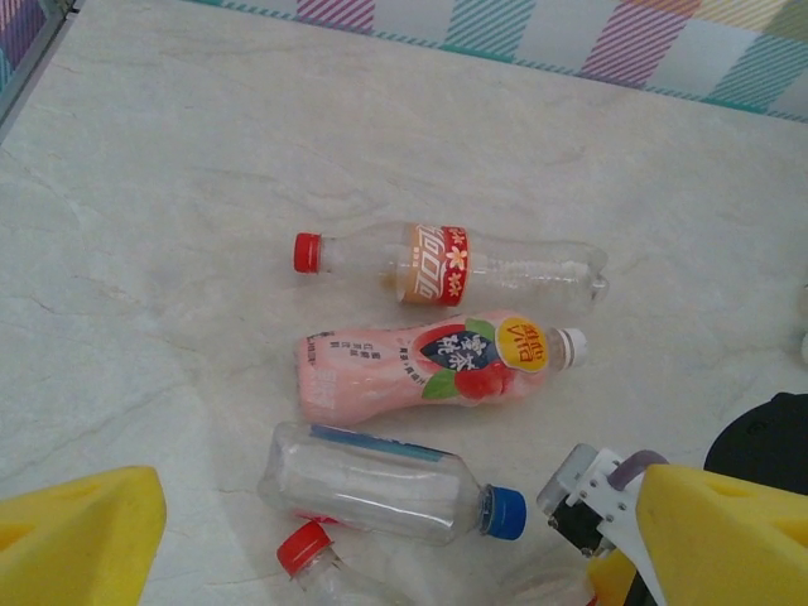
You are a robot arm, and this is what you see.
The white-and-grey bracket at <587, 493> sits 6.5 inches from the gripper's fingertips.
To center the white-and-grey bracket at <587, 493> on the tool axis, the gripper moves 3.4 inches to the right and 4.0 inches down.
